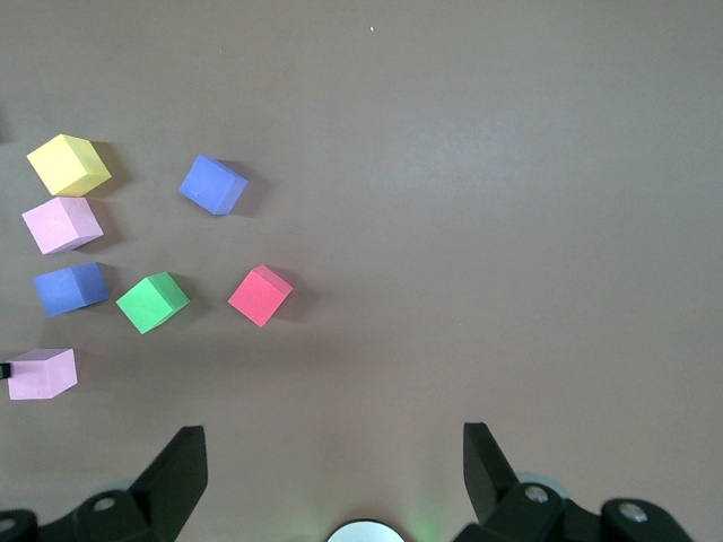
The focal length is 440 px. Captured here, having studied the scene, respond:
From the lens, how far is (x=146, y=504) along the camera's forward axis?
0.11 metres

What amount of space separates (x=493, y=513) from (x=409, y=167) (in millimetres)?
581

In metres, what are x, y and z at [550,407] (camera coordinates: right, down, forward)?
(0.295, 0.213, 0.688)

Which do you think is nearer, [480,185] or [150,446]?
[480,185]

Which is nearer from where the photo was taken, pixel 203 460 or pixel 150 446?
pixel 203 460

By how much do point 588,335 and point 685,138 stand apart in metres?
0.32

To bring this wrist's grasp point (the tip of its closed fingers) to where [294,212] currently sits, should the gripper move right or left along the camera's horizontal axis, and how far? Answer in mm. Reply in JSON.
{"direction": "left", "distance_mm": 94}

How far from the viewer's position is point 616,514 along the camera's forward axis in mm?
95

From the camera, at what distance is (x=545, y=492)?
103 mm

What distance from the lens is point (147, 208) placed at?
66.4cm

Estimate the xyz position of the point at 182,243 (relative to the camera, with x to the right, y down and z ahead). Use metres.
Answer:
(-0.279, -0.045, 0.670)

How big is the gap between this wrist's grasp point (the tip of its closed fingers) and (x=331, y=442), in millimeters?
585

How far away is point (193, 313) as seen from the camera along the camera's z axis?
2.244ft

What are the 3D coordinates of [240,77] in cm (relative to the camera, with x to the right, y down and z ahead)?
(-18.0, -28.5, 63.2)

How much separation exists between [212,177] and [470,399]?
50.8cm

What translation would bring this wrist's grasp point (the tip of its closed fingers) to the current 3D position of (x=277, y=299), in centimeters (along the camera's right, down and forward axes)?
(-11.1, -2.2, 45.1)

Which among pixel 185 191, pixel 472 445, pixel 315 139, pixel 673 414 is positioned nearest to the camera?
pixel 472 445

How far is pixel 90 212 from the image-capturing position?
665 millimetres

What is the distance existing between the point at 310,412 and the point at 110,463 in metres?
0.35

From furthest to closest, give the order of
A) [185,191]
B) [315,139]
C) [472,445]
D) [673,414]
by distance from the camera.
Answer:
[673,414] → [315,139] → [185,191] → [472,445]

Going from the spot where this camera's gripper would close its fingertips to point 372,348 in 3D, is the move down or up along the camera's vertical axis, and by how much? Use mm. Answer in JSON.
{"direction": "down", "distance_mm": 58}

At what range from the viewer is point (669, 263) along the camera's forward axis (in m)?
0.65

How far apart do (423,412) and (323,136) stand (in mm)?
454

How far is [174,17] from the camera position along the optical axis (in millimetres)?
623

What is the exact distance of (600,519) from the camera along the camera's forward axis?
0.330 feet

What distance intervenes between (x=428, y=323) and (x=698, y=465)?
49.3cm

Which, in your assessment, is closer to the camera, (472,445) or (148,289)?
(472,445)
